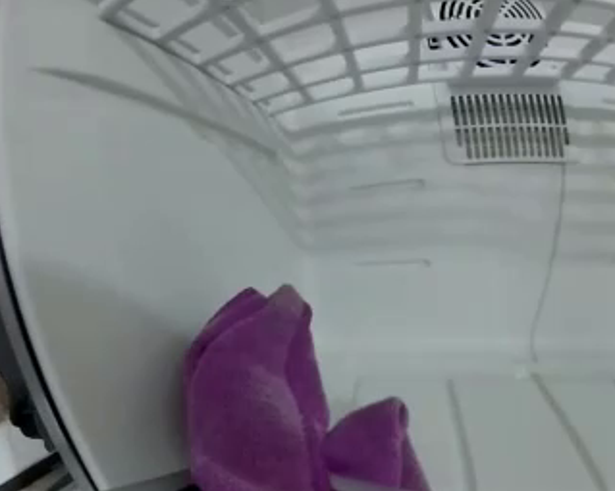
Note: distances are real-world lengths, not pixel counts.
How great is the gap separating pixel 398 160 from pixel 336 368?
164 millimetres

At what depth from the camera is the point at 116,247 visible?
82 mm

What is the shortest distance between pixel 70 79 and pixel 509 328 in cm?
28.5

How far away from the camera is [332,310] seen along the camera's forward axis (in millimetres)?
240

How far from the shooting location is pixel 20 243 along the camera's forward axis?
54mm

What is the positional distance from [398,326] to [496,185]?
129 millimetres

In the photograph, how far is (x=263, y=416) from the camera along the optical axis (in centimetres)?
7.7

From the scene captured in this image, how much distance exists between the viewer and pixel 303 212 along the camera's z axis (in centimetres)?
24.3

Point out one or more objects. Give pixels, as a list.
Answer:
- fridge (600, 416)

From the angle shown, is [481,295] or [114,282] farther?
[481,295]

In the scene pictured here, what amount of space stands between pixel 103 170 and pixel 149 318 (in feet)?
0.172

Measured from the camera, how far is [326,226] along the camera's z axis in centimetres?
23.9

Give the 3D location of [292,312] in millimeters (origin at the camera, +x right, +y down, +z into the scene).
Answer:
(-5, 24, 103)

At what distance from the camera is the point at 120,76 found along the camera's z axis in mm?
91

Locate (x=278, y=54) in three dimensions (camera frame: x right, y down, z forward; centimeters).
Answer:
(-1.2, -9.9, 14.5)

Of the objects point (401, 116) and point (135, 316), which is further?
point (401, 116)

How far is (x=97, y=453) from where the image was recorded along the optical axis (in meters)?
0.058
